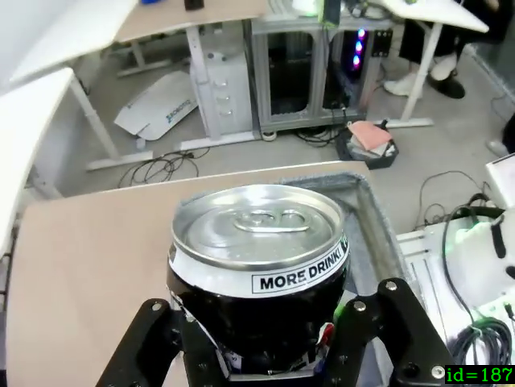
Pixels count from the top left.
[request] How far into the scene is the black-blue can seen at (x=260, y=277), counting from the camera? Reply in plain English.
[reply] Looks like 90 millimetres.
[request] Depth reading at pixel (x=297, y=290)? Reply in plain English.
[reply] It's about 90 millimetres away.
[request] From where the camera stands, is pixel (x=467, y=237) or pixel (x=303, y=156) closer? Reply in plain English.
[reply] Pretty sure it's pixel (x=467, y=237).
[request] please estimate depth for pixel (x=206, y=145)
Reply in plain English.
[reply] About 1637 millimetres.
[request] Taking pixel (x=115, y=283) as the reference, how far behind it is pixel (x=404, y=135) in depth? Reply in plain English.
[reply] Just about 1266 millimetres.
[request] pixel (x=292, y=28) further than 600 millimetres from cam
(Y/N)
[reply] Y
